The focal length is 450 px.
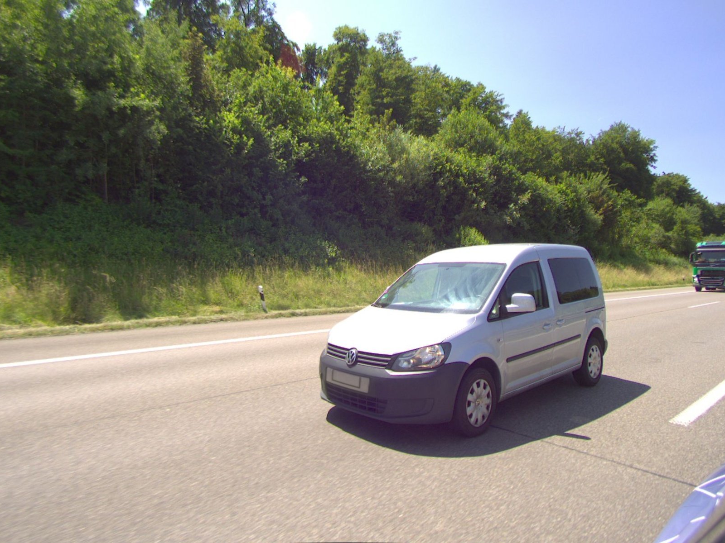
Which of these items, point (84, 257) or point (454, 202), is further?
point (454, 202)

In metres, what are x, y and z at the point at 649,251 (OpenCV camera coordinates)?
(40.69, -2.74, 65.35)

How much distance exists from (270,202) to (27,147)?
34.2 feet

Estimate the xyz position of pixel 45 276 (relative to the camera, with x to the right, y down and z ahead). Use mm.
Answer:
(-9550, 144, 13234)

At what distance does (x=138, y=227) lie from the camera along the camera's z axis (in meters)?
17.2

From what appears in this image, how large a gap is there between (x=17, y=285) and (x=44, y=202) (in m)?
5.88

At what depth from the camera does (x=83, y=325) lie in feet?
35.5

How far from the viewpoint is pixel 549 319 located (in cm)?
501

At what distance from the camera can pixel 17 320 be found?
38.1 ft

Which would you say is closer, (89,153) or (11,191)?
(11,191)

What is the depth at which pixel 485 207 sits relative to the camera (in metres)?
36.0

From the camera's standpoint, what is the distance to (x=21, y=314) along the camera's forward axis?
1165 cm

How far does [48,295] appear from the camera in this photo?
1280 centimetres

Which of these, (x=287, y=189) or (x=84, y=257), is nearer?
(x=84, y=257)

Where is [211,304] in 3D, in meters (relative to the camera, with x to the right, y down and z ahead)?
(-5.37, 1.12, 15.80)

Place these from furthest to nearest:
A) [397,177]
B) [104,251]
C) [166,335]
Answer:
[397,177], [104,251], [166,335]

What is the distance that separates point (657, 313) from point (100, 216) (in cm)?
2059

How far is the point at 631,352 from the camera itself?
8.21 metres

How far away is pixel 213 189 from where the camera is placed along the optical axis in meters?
22.0

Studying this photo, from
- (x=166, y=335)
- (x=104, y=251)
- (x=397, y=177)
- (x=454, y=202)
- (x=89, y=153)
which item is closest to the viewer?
(x=166, y=335)

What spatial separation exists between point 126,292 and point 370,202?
16970mm

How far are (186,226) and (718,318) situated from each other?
1934 cm

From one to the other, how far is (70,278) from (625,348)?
1518 centimetres
